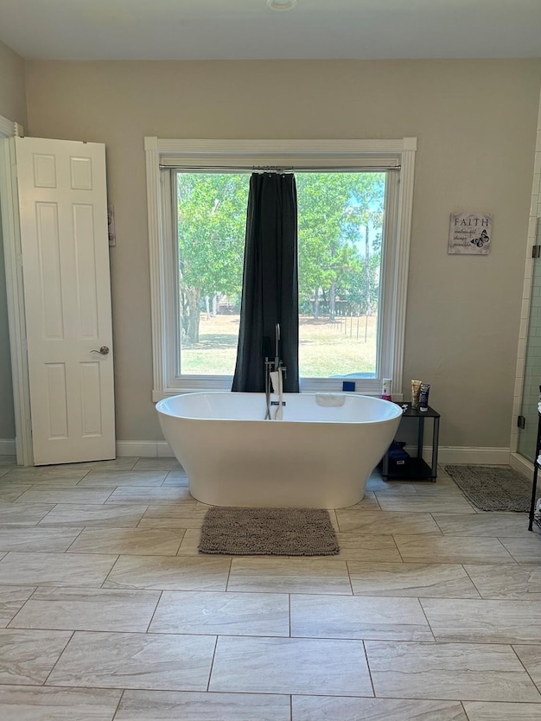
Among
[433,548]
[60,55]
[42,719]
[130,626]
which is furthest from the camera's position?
[60,55]

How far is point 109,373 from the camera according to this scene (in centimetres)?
357

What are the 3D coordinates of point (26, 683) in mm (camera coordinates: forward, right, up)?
(1635, -857, -1132)

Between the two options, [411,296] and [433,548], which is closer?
[433,548]

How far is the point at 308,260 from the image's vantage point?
360 cm

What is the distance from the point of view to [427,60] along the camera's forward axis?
3.25 metres

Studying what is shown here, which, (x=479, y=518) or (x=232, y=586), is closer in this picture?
(x=232, y=586)

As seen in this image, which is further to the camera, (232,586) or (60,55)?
(60,55)

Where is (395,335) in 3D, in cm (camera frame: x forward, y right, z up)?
(356, 95, 19)

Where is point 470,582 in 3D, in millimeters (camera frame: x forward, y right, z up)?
(2206, 943, -1045)

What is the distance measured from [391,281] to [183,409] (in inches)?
71.7

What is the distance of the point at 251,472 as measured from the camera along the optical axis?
9.34 feet

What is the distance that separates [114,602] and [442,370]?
107 inches

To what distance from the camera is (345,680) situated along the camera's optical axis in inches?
65.0

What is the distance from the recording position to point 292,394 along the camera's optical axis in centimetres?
345

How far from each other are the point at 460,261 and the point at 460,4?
61.2 inches

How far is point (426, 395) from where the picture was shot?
11.1 ft

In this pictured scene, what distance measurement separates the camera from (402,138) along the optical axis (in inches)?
131

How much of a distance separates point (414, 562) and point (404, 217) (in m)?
2.33

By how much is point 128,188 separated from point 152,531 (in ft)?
7.90

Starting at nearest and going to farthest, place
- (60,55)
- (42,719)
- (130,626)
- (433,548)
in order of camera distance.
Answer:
(42,719), (130,626), (433,548), (60,55)

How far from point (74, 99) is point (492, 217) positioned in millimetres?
3128

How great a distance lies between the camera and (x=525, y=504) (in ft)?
9.77
